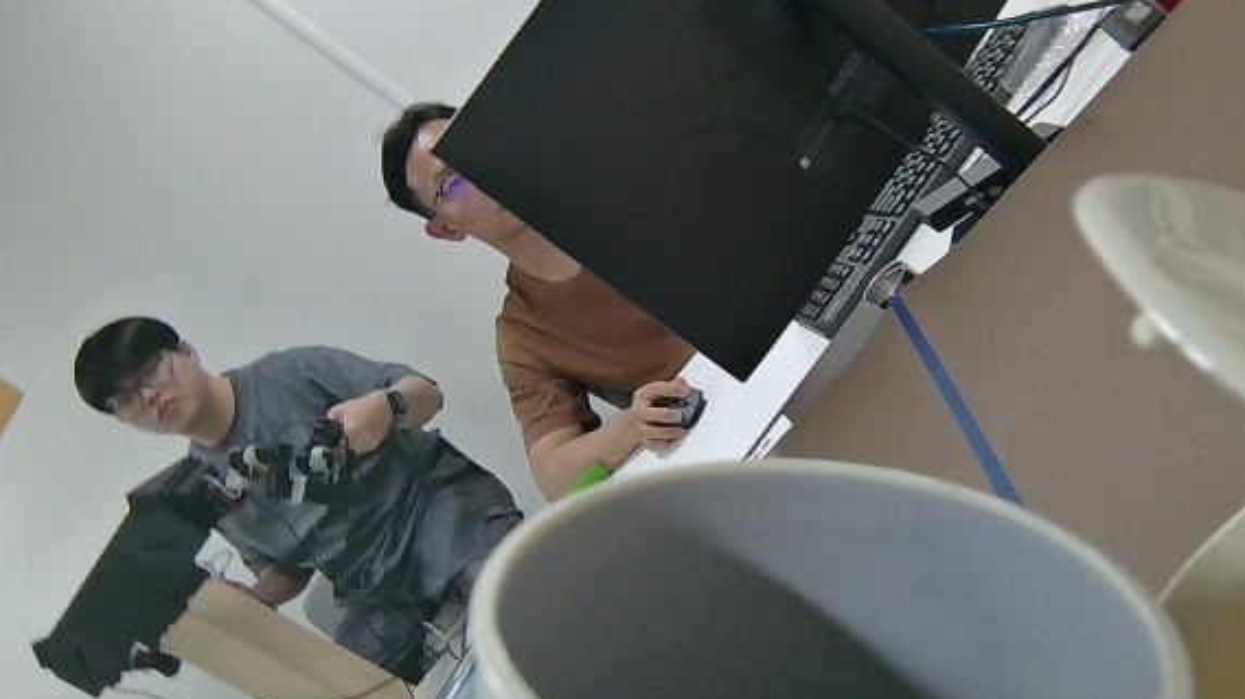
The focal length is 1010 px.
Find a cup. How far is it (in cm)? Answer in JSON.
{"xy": [755, 662], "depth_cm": 16.4}
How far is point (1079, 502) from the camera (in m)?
0.476
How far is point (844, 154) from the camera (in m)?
0.849
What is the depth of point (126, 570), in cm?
153.4
